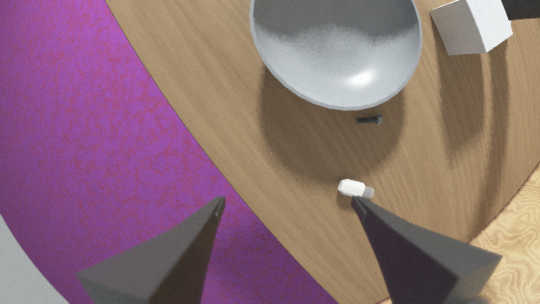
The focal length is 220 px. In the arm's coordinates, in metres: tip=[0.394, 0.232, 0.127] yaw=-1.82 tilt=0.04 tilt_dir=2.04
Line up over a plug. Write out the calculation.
Plug: at (355, 188)
Going straight down, the gripper lands at: (282, 139)
Offset right in the image ≈ 0.080 m
Offset up in the image ≈ -0.049 m
Image right, in the arm's axes = (cos(yaw), sin(yaw)) = (cos(-1.82), sin(-1.82)) = (-0.247, -0.969)
Image up, in the arm's axes = (-sin(yaw), cos(yaw)) = (0.969, -0.247)
Move = offset right × image right + offset up × image up = 0.080 × (-0.247, -0.969) + (-0.049) × (0.969, -0.247) = (-0.067, -0.065) m
Target = tip + move = (0.394, 0.232) + (-0.067, -0.065) = (0.327, 0.167) m
Length of the move = √((-0.067)² + (-0.065)²) = 0.093 m
Lined up to begin with (within 0.02 m)? 0.093 ≥ 0.02, so no
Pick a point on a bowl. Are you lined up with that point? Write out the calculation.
Bowl: at (338, 48)
Going straight down, the gripper lands at: (282, 139)
Offset right in the image ≈ 0.052 m
Offset up in the image ≈ 0.093 m
Image right, in the arm's axes = (cos(yaw), sin(yaw)) = (cos(-1.82), sin(-1.82)) = (-0.247, -0.969)
Image up, in the arm's axes = (-sin(yaw), cos(yaw)) = (0.969, -0.247)
Move = offset right × image right + offset up × image up = 0.052 × (-0.247, -0.969) + 0.093 × (0.969, -0.247) = (0.077, -0.073) m
Target = tip + move = (0.394, 0.232) + (0.077, -0.073) = (0.471, 0.159) m
Length of the move = √(0.077² + (-0.073)²) = 0.106 m
Lined up (within 0.02 m)? 0.106 ≥ 0.02, so no
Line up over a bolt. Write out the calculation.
Bolt: at (372, 119)
Going straight down, the gripper lands at: (282, 139)
Offset right in the image ≈ 0.090 m
Offset up in the image ≈ 0.025 m
Image right, in the arm's axes = (cos(yaw), sin(yaw)) = (cos(-1.82), sin(-1.82)) = (-0.247, -0.969)
Image up, in the arm's axes = (-sin(yaw), cos(yaw)) = (0.969, -0.247)
Move = offset right × image right + offset up × image up = 0.090 × (-0.247, -0.969) + 0.025 × (0.969, -0.247) = (0.002, -0.093) m
Target = tip + move = (0.394, 0.232) + (0.002, -0.093) = (0.396, 0.139) m
Length of the move = √(0.002² + (-0.093)²) = 0.093 m
Lined up to begin with (within 0.02 m)? 0.093 ≥ 0.02, so no
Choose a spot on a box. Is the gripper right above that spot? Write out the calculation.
Box: at (470, 27)
Going straight down, the gripper lands at: (282, 139)
Offset right in the image ≈ 0.183 m
Offset up in the image ≈ 0.134 m
Image right, in the arm's axes = (cos(yaw), sin(yaw)) = (cos(-1.82), sin(-1.82)) = (-0.247, -0.969)
Image up, in the arm's axes = (-sin(yaw), cos(yaw)) = (0.969, -0.247)
Move = offset right × image right + offset up × image up = 0.183 × (-0.247, -0.969) + 0.134 × (0.969, -0.247) = (0.085, -0.210) m
Target = tip + move = (0.394, 0.232) + (0.085, -0.210) = (0.479, 0.022) m
Length of the move = √(0.085² + (-0.210)²) = 0.227 m
Lined up (within 0.02 m)? 0.227 ≥ 0.02, so no
